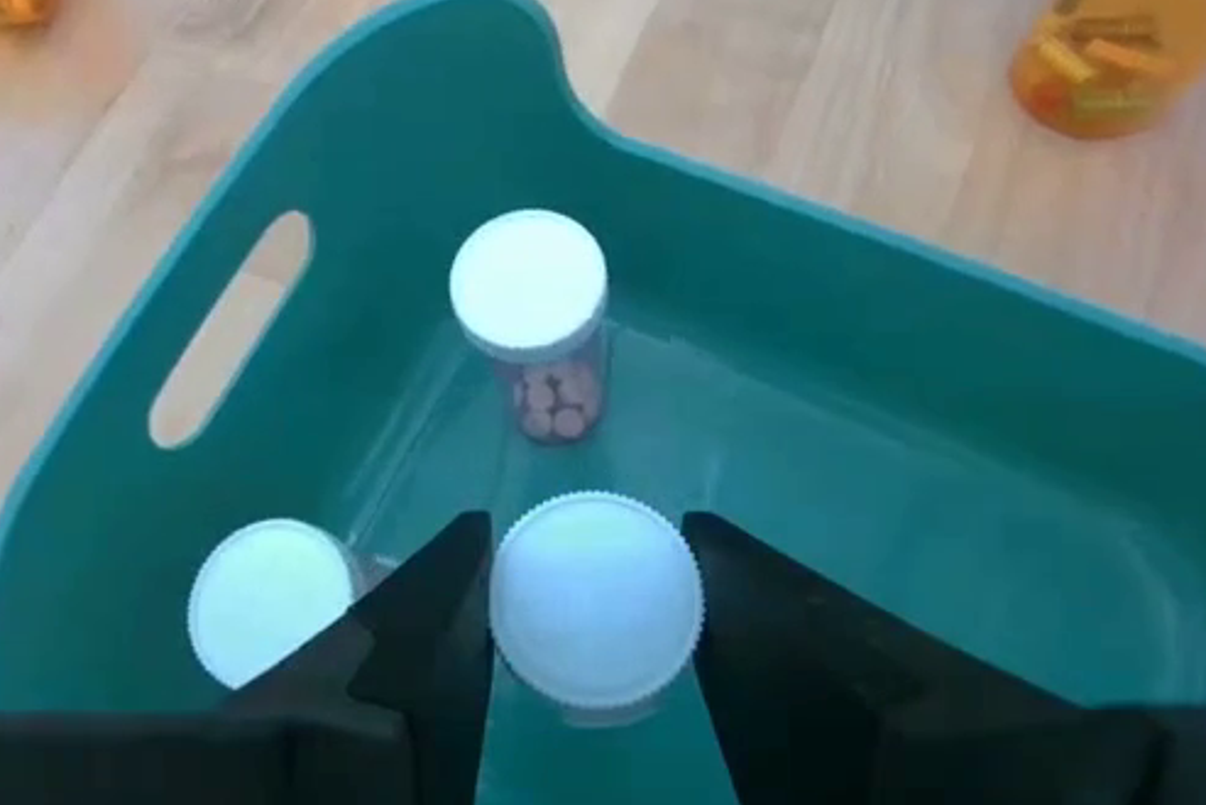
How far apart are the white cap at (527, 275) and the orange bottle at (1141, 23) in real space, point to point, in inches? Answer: 6.0 in.
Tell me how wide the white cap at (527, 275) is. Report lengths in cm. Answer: 2.5 cm.
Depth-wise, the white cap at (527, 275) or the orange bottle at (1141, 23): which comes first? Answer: The white cap.
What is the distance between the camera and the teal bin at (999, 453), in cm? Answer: 17.0 cm.
